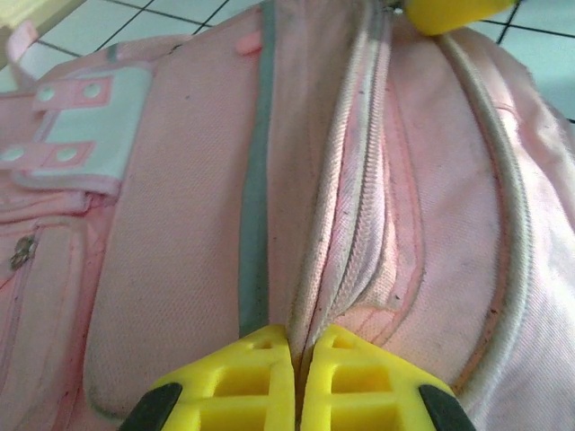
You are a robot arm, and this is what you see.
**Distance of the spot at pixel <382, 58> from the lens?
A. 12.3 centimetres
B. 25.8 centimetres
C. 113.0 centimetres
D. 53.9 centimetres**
A. 12.3 centimetres

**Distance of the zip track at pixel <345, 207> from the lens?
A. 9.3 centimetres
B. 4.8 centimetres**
A. 9.3 centimetres

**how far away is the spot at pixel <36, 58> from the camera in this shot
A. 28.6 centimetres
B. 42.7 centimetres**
B. 42.7 centimetres

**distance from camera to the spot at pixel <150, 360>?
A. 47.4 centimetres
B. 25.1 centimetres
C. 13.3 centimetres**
C. 13.3 centimetres

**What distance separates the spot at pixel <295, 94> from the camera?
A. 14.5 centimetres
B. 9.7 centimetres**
A. 14.5 centimetres

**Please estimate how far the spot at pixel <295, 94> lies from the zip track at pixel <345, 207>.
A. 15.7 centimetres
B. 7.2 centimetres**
B. 7.2 centimetres

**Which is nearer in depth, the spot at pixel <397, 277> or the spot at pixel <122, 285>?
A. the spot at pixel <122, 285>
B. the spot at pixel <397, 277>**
B. the spot at pixel <397, 277>

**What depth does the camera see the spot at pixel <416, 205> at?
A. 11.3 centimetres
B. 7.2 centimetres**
A. 11.3 centimetres

